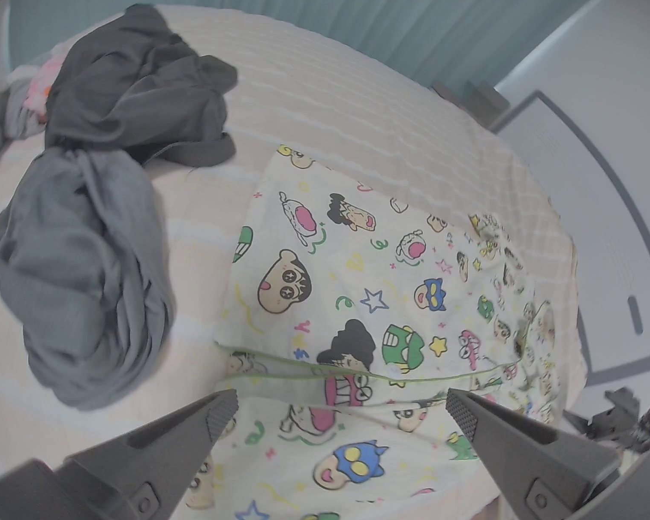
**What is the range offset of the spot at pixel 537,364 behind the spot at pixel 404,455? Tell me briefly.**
14.8 cm.

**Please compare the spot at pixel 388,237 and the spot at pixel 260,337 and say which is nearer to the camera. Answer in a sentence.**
The spot at pixel 260,337 is closest.

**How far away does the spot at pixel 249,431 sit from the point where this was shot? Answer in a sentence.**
It's 11.3 cm away.

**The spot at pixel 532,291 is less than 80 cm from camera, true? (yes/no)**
yes

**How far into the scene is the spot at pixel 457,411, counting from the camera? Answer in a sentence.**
It's 7.2 cm away.

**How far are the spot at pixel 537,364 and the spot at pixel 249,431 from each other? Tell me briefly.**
Best guess: 49.4 cm.

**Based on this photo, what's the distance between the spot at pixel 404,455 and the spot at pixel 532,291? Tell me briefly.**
Straight line: 43.5 cm.

